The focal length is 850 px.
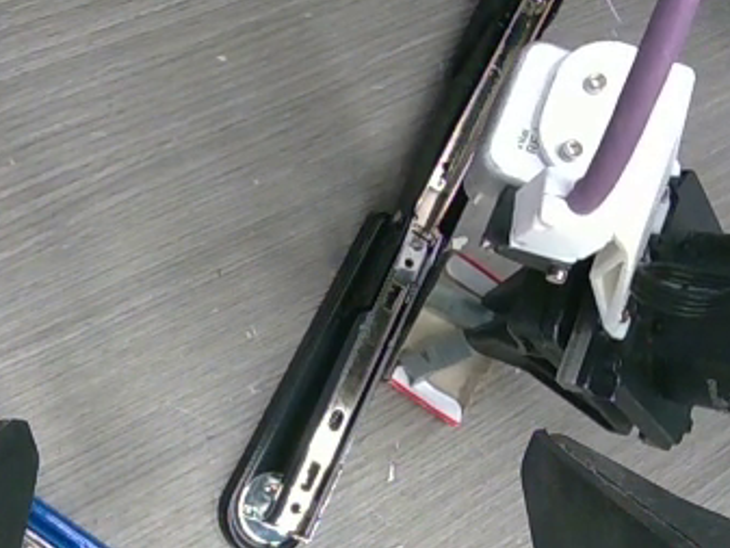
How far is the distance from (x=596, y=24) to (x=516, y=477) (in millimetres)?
225

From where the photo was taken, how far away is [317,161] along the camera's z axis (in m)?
0.37

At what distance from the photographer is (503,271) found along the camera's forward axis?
398 millimetres

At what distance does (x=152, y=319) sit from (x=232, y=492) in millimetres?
75

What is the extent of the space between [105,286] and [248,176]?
7.5cm

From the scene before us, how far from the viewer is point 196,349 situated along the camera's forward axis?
0.33 m

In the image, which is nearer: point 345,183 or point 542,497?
point 542,497

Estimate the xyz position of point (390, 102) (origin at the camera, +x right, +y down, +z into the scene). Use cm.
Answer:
(1.1, -7.5, 38.5)

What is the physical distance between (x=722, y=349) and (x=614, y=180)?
9.9cm

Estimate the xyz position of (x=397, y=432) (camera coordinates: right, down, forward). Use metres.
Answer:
(0.014, 0.069, 0.366)

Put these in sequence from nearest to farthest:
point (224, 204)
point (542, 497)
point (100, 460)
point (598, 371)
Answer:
point (542, 497) < point (598, 371) < point (100, 460) < point (224, 204)

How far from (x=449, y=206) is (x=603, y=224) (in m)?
0.17

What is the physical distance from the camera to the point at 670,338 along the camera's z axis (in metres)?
0.27

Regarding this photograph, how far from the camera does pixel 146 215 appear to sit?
333mm

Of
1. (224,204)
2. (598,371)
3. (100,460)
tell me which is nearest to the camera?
(598,371)

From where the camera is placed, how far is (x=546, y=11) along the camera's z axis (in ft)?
1.29

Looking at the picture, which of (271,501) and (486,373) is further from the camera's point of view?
(486,373)

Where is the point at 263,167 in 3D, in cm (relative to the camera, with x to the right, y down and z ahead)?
(-4.3, -4.4, 35.6)

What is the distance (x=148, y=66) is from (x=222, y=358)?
12.1 cm

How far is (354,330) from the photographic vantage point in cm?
34.0

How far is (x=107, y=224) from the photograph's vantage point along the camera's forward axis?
1.068 feet

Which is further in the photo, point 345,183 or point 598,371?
point 345,183

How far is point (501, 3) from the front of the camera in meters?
0.39
